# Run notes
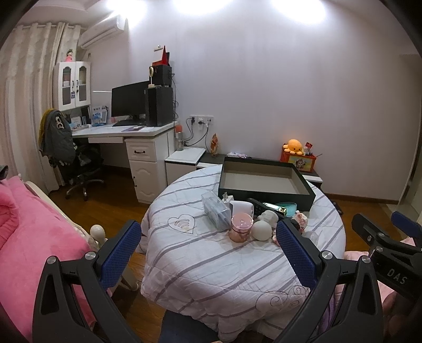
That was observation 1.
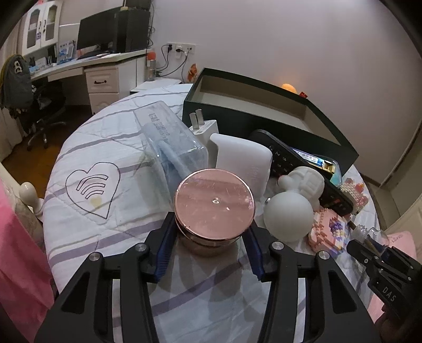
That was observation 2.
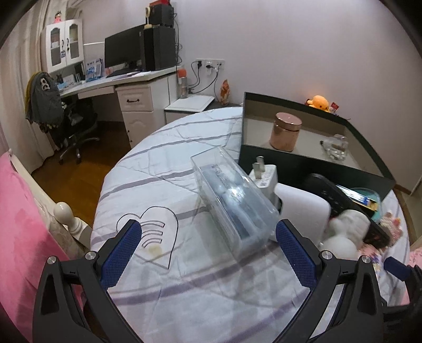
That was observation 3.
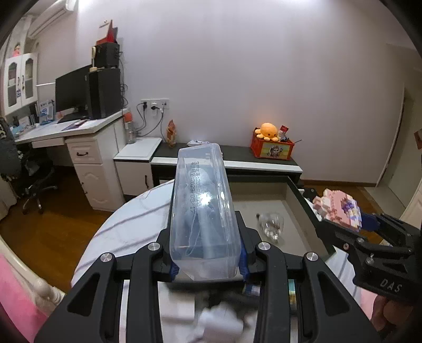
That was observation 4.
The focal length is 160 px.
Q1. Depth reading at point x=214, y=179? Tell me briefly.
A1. Depth: 0.09 m.

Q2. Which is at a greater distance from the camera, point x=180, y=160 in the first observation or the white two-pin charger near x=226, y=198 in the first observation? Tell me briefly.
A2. It's point x=180, y=160 in the first observation.

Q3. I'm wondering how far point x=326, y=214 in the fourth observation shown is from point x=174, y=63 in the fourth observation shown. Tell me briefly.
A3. Straight line: 1.35 m.

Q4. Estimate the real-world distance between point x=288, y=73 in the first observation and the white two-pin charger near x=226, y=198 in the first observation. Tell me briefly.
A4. 1.52 m or so.

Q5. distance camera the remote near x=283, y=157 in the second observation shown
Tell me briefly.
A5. The depth is 0.14 m.

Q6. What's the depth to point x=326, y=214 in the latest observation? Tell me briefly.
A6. I'd say 0.12 m.

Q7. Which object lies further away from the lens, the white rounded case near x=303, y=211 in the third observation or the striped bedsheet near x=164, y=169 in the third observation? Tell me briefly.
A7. My answer is the striped bedsheet.

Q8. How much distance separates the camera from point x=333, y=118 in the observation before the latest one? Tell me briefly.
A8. 0.30 m, roughly.

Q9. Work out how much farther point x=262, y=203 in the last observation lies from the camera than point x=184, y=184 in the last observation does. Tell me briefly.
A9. 0.28 m behind.

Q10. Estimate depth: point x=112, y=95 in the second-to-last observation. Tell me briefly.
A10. 1.57 m.

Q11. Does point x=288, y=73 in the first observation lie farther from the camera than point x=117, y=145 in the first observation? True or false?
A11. false

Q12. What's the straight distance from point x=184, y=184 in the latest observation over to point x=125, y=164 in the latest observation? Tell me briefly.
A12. Close to 1.16 m.

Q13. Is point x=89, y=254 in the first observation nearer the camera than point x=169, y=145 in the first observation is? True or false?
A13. true

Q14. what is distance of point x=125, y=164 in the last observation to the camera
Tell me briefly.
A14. Roughly 1.09 m from the viewpoint.

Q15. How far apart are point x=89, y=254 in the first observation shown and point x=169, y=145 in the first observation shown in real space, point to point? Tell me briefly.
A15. They're about 1.51 m apart.

